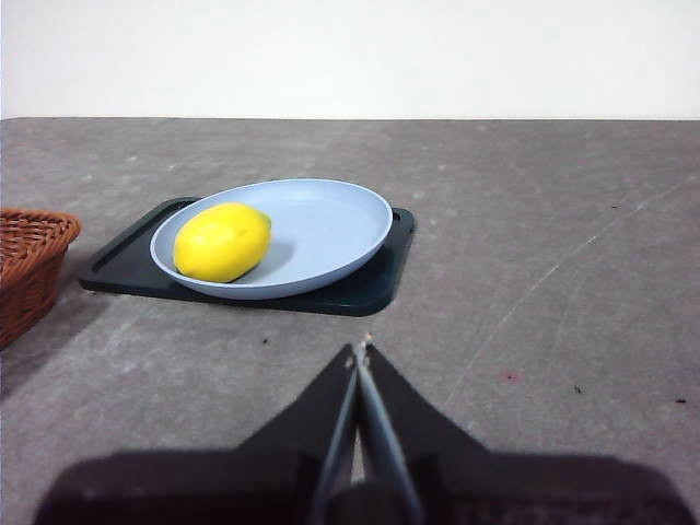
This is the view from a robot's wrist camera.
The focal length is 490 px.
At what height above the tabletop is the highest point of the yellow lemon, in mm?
61 mm
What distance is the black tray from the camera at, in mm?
424 mm
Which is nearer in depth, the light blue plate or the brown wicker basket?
the brown wicker basket
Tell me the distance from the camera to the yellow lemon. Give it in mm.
351 mm
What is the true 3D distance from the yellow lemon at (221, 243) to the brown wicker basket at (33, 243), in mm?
127 mm
